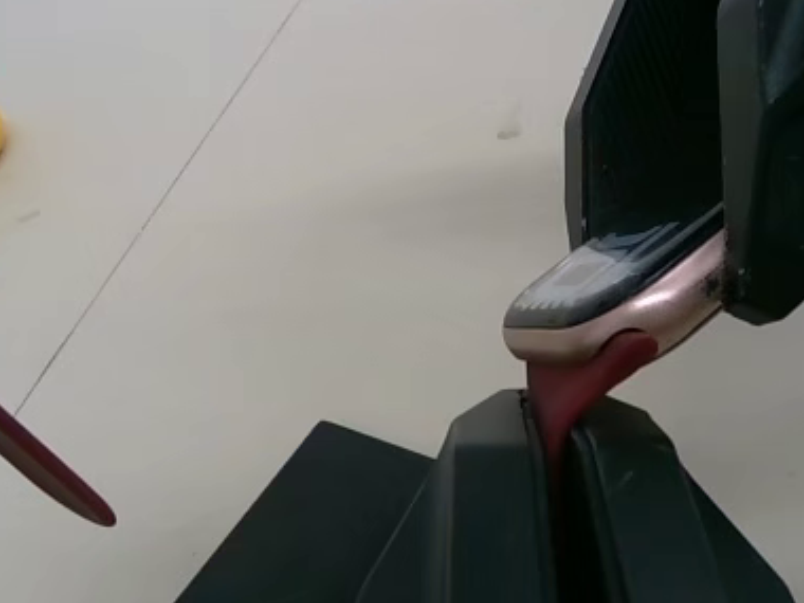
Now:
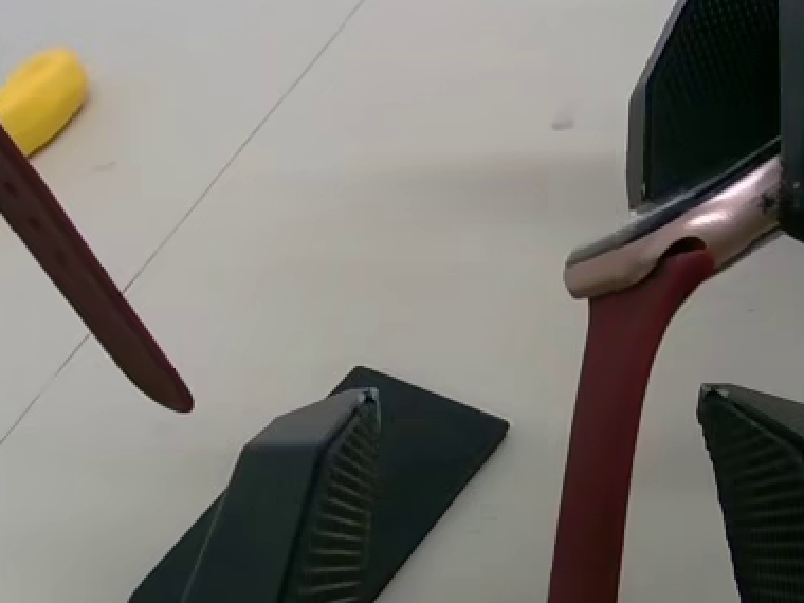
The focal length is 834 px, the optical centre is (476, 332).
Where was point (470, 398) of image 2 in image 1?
[434, 449]
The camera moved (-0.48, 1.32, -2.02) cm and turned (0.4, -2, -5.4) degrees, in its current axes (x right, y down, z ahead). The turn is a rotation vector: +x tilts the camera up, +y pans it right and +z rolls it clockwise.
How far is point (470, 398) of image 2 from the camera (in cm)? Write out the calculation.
Match in image 1: (434, 449)
Lens distortion: small
With the camera's turn undone = (434, 449) rotated by (-0.4, 2, 5.4) degrees = (452, 452)
Shift in y = 452 - 398 = 54 px
Pixels from centre = 452 - 332 = 120 px
Depth = (focal length * move down - pixels from centre * move ahead) / shift = (834 * 1.32 - 120 * (-2.02)) / 54 = (1100.88 - (-242.4)) / 54 = 1343.28 / 54 = 24.9 cm
